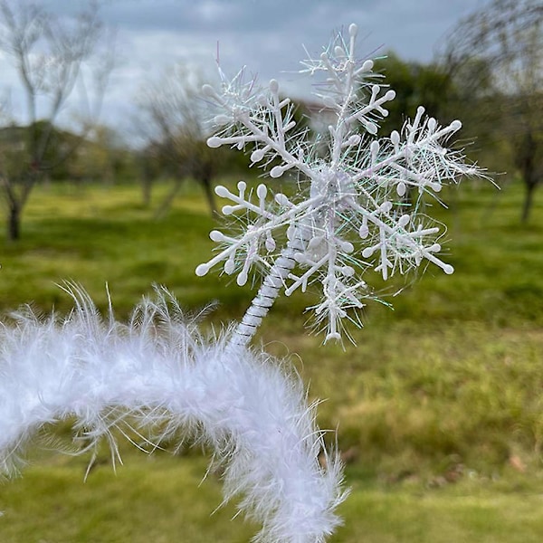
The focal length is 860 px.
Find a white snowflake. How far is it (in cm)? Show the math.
Pixel: (329, 190)
Opposite edges: (327, 339), (354, 24)
Span in pixels = √((354 − 327)² + (339 − 24)²) = 316 px
Actual span ≈ 10.3 cm
Distance = focal length × actual span / span in pixels = 860 × 10.3 / 316 = 28.0 cm
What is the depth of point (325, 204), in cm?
27.7
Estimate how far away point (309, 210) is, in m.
0.28
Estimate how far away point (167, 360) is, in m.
0.28
